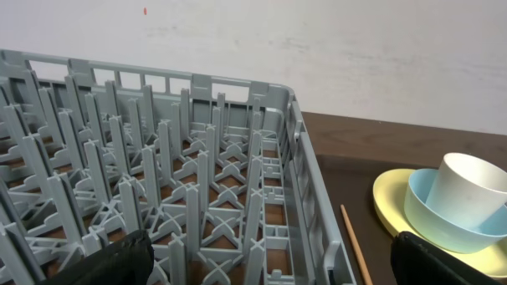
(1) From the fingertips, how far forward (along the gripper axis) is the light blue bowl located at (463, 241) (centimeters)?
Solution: 15.0 centimeters.
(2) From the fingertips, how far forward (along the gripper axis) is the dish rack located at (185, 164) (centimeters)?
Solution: 24.4 centimeters.
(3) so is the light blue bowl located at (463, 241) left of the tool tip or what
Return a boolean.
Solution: False
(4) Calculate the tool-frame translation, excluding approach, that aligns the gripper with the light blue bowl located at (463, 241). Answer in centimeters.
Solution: Right by 21.2 centimeters, down by 14.5 centimeters.
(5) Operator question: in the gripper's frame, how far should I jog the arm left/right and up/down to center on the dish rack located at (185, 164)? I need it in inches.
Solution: Left by 4.4 inches, down by 4.0 inches.
